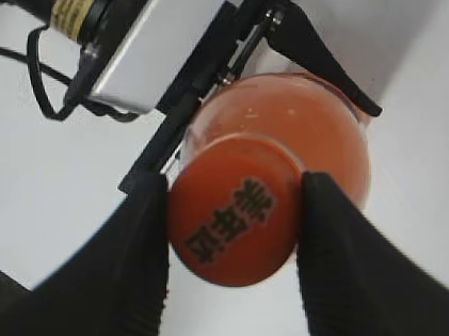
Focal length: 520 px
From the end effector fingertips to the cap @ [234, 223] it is 8 mm.
